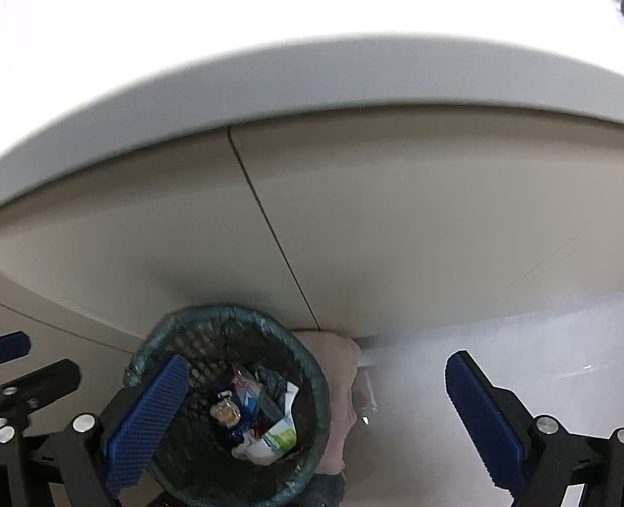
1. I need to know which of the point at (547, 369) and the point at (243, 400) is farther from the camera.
the point at (547, 369)
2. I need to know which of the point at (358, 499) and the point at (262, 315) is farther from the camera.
the point at (358, 499)
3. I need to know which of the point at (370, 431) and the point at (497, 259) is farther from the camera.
the point at (370, 431)
